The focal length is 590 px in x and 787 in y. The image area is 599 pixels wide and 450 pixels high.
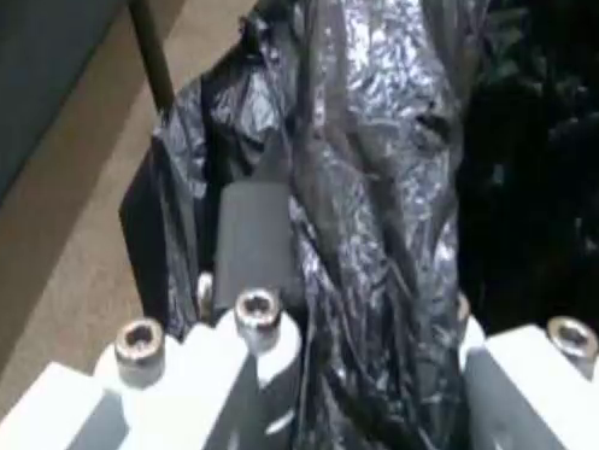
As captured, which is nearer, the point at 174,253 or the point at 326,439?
the point at 326,439

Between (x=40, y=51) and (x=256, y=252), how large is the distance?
13.87 inches

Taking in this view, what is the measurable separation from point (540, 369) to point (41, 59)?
1.299ft

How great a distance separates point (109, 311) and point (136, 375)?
506 mm

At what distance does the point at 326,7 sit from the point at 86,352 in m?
0.492

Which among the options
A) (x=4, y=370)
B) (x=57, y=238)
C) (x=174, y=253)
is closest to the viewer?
(x=174, y=253)

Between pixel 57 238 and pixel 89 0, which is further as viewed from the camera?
pixel 57 238

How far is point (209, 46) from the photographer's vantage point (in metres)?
0.844

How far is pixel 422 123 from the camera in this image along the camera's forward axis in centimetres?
10.0

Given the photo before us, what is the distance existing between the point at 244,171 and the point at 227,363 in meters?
0.052

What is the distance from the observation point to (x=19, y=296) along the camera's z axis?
591 mm

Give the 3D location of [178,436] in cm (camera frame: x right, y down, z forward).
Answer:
(-1.5, 2.0, 7.5)

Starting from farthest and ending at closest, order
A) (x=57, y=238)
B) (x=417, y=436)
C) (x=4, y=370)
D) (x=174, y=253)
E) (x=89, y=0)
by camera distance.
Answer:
1. (x=57, y=238)
2. (x=4, y=370)
3. (x=89, y=0)
4. (x=174, y=253)
5. (x=417, y=436)

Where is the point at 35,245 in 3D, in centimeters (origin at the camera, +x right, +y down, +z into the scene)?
(-29.2, 1.7, 63.4)

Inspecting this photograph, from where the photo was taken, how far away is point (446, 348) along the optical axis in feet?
0.299

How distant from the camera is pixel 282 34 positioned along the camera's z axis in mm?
130

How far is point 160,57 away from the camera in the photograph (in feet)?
2.099

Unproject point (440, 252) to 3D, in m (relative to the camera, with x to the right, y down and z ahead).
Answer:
(0.022, 0.003, 0.095)

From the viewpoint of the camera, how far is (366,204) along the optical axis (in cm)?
9.9

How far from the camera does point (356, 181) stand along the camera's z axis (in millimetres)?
100

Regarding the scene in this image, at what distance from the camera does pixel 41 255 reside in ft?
2.048

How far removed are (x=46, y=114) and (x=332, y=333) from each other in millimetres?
372
